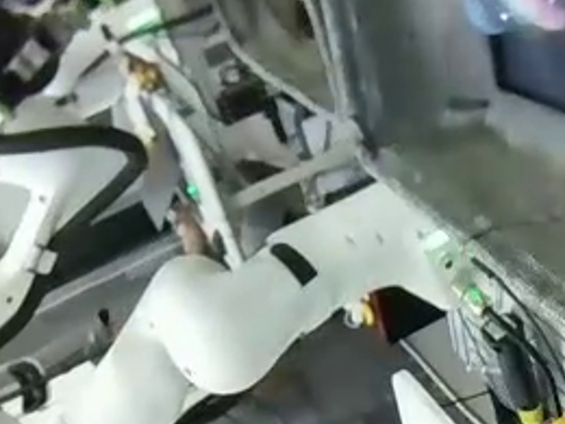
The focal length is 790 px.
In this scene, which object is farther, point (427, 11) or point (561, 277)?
point (427, 11)

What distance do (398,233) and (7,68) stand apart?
452 millimetres

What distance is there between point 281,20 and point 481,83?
0.347 m

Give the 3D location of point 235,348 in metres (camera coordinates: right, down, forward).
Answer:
(-0.048, 0.140, 0.803)

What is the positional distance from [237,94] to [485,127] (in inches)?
75.70

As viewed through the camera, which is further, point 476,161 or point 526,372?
point 526,372

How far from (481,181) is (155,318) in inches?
19.25

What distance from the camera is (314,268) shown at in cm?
85.1

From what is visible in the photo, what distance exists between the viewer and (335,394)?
451.6cm

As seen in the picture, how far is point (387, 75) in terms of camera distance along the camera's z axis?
19.05 inches

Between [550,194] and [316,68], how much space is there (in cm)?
32.4

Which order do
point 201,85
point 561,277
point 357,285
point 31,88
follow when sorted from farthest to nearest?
point 201,85
point 357,285
point 31,88
point 561,277

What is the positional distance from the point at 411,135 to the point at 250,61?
0.298m

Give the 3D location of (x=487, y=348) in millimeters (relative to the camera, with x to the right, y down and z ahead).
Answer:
(264, 169, 977)

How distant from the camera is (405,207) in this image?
2.892ft

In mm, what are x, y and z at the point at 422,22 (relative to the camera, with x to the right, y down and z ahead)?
(87, -118, 477)

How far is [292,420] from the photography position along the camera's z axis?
4432 millimetres

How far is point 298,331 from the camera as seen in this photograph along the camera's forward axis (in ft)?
2.790

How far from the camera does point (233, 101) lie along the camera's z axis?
2344mm

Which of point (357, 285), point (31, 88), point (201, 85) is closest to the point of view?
point (31, 88)

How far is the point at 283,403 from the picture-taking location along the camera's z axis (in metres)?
4.582

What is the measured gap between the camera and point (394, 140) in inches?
18.99

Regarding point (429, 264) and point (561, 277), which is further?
point (429, 264)
